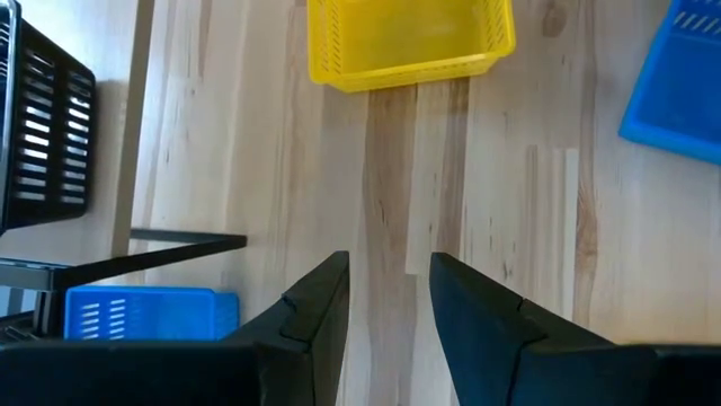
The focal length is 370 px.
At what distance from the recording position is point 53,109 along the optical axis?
19.2cm

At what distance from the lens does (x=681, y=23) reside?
0.917 ft

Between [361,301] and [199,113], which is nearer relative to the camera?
[361,301]

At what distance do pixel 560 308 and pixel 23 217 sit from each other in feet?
1.15

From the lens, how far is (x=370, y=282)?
326mm

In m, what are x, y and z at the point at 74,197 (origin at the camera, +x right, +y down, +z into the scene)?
(-0.164, -0.005, 0.205)

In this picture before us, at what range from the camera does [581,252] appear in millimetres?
291

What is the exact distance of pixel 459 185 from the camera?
1.037ft

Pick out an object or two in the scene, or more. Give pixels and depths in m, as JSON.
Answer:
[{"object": "yellow basket", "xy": [406, 40], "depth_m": 0.337}]

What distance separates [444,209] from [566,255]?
0.10 meters

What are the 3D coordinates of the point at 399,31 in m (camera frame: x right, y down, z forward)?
(0.034, -0.163, 0.339)

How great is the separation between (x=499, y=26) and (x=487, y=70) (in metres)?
0.05

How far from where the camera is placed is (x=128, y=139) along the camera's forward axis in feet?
0.72

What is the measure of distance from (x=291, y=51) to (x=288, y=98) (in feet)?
0.16

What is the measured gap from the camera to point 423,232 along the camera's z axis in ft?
1.05

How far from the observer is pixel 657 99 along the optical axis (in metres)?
0.29

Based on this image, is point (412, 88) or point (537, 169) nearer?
point (537, 169)
